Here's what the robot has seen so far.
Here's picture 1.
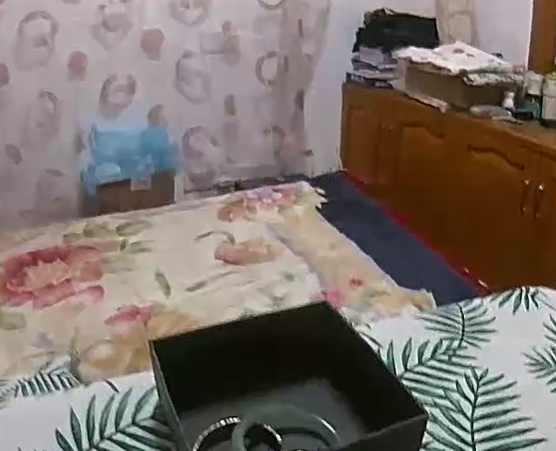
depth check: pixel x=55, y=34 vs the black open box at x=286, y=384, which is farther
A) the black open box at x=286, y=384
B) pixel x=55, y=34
B)
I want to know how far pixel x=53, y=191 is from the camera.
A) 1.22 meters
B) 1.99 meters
B)
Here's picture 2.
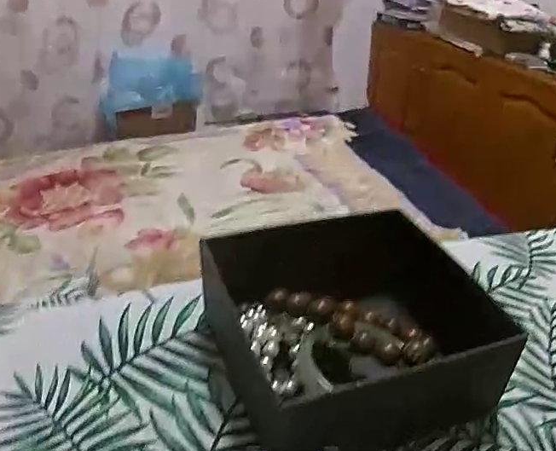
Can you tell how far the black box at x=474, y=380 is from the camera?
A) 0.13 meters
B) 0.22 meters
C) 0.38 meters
B)
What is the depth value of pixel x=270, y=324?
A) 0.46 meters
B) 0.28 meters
B)
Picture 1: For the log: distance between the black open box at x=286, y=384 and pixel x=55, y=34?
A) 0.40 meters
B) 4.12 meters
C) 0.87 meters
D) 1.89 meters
D)
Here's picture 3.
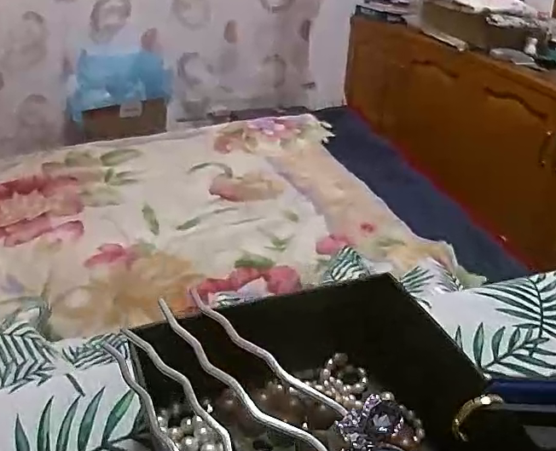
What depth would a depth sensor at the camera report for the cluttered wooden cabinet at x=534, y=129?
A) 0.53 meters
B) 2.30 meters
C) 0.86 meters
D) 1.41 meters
D)
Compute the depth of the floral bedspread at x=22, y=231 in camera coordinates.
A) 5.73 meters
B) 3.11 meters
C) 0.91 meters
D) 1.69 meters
C)
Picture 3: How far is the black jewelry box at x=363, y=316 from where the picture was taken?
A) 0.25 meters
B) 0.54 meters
A)
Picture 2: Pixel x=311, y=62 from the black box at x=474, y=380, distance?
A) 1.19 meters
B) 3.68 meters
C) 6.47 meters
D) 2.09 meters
D)
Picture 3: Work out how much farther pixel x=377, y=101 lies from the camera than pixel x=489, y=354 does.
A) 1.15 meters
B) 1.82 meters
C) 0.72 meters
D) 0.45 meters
B)
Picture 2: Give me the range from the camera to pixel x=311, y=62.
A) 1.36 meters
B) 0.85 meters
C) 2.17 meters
C)
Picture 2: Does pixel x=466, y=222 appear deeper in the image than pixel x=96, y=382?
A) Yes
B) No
A)
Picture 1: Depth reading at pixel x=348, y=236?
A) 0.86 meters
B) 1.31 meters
B)
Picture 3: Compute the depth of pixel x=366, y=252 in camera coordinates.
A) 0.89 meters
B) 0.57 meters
A)
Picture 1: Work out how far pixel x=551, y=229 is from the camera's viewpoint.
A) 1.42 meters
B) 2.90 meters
A)
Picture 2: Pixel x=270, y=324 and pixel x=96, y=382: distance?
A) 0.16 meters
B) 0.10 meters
B)
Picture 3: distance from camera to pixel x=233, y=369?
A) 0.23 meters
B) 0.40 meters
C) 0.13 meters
A)
